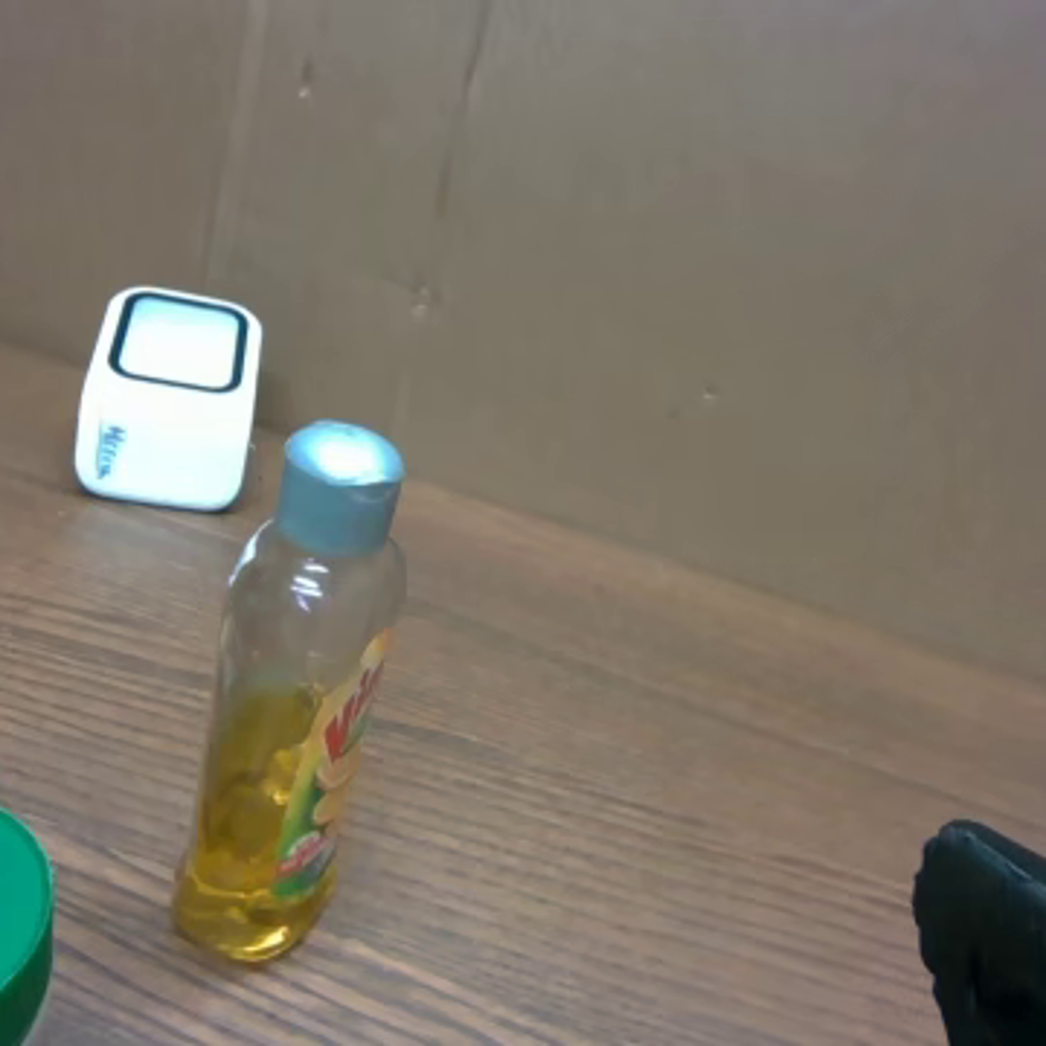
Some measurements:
Between the white barcode scanner and the bottle, the more distant from the lens is the white barcode scanner.
The estimated width of the white barcode scanner is 8.7 centimetres.
The real-world width of the bottle is close to 3.9 centimetres.
The camera is separated from the green-lidded jar located at [15, 890] by 19.3 centimetres.
